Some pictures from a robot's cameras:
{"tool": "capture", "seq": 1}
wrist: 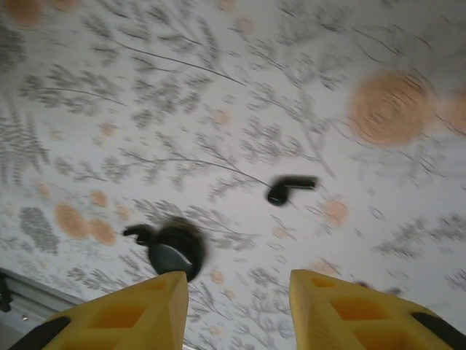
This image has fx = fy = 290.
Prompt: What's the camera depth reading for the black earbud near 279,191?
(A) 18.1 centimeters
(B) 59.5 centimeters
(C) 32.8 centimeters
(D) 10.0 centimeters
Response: (A)

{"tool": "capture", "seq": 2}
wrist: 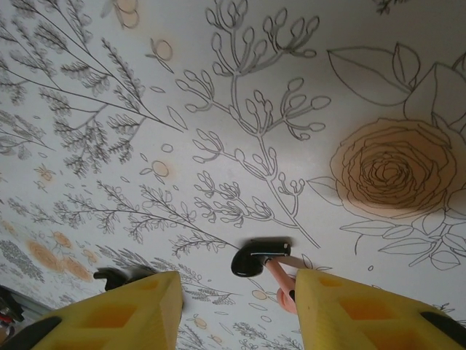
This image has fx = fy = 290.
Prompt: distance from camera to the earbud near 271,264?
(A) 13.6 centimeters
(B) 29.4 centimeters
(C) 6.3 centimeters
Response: (A)

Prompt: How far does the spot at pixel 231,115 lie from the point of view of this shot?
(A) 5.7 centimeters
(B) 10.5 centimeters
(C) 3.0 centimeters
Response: (B)

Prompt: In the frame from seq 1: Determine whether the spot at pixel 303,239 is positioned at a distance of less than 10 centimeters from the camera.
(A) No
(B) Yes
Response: (A)

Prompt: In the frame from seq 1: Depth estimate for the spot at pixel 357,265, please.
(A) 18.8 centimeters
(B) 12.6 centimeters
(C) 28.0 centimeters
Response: (A)

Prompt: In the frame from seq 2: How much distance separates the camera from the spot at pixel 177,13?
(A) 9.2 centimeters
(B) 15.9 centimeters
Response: (A)

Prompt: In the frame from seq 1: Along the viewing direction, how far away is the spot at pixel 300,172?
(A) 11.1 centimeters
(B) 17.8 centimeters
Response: (B)

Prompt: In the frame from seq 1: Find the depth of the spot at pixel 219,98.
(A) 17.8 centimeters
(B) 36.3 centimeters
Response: (A)

